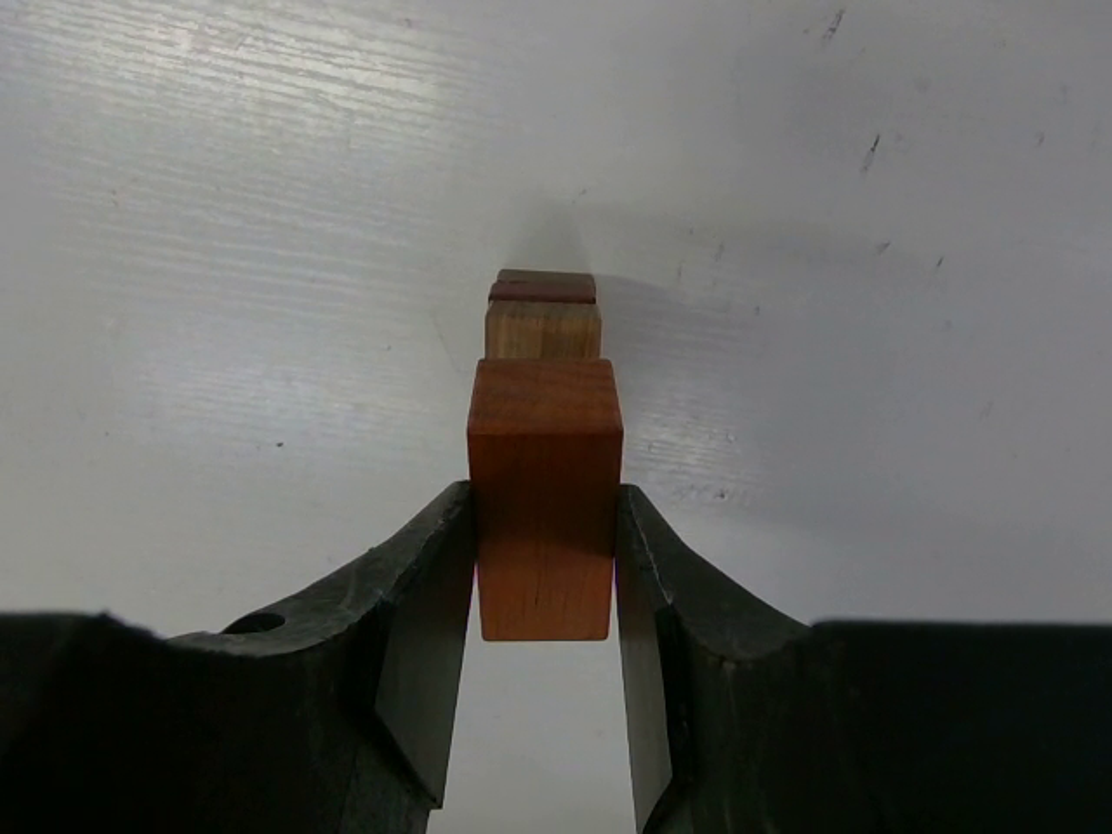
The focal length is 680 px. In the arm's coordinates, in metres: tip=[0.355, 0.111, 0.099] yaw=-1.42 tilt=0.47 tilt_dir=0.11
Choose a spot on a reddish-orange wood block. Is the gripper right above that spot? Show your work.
Reddish-orange wood block: at (544, 456)
Spot straight below the gripper: (544, 499)
Offset right in the picture ≈ 0.000 m
Offset up in the picture ≈ 0.016 m
Picture right, in the arm's axes = (cos(yaw), sin(yaw)) = (cos(-1.42), sin(-1.42)) = (0.150, -0.989)
Picture up, in the arm's axes = (-sin(yaw), cos(yaw)) = (0.989, 0.150)
Move = offset right * picture right + offset up * picture up = 0.000 * (0.150, -0.989) + 0.016 * (0.989, 0.150) = (0.016, 0.002) m
New position = tip + move = (0.355, 0.111) + (0.016, 0.002) = (0.371, 0.113) m
Length of the move = sqrt(0.016^2 + 0.002^2) = 0.016 m
Lined up (within 0.02 m)? 0.016 < 0.02, so yes
